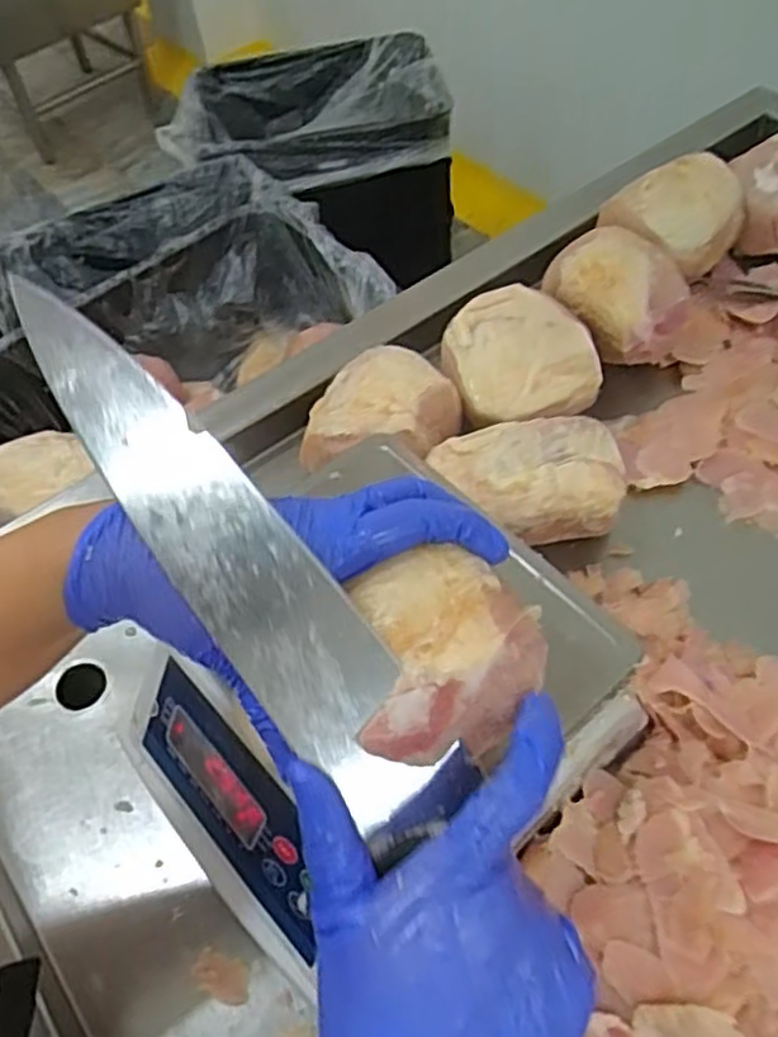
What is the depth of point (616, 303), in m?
0.656
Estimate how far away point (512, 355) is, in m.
0.645
